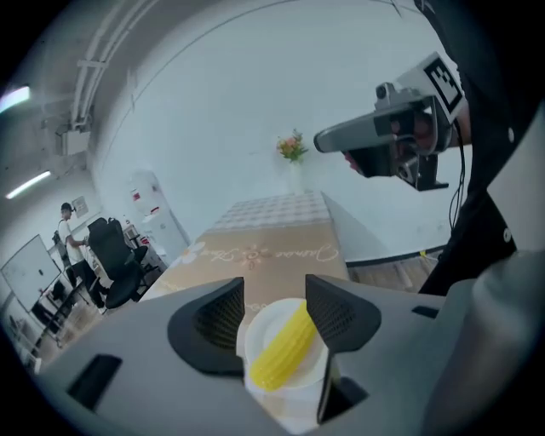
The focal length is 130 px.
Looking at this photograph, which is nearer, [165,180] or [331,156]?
[331,156]

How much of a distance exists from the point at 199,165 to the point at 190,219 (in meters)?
0.583

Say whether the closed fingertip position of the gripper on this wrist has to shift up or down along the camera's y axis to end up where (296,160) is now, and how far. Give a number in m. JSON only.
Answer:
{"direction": "up", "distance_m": 0.353}

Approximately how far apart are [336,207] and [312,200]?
25.7 centimetres

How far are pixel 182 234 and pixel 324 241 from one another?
153.7 cm

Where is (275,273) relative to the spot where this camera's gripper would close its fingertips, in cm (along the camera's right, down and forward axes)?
(-0.3, 9.2, 19.6)

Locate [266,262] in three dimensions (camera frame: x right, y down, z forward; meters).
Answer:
(-0.020, 0.131, 0.345)

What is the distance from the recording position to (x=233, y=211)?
0.766 metres

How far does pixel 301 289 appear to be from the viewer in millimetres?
249

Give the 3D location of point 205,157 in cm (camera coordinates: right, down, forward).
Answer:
(-49.5, -42.4, 82.9)

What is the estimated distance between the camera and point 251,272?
0.324m

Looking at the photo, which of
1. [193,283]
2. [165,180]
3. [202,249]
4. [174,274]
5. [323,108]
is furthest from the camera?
[165,180]

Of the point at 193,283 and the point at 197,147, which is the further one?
the point at 197,147

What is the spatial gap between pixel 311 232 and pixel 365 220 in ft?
2.043

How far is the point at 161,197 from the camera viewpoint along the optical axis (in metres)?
1.111

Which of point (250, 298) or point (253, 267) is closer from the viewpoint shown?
point (250, 298)

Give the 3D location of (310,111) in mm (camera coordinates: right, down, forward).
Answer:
(200, -570, 570)

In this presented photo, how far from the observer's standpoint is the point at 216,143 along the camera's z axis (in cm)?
76.4

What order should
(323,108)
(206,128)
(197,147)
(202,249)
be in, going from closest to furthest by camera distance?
(202,249) → (323,108) → (206,128) → (197,147)

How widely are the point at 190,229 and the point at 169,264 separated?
51.5cm

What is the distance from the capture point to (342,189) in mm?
728

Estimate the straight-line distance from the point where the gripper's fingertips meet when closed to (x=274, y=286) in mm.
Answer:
195

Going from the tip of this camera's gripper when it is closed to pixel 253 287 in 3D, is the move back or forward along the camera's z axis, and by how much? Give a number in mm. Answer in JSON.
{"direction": "forward", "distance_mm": 172}

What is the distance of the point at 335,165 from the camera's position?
26.61 inches

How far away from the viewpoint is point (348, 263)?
3.200 feet

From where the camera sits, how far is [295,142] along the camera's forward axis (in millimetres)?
565

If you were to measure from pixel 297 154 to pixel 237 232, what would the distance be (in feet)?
1.612
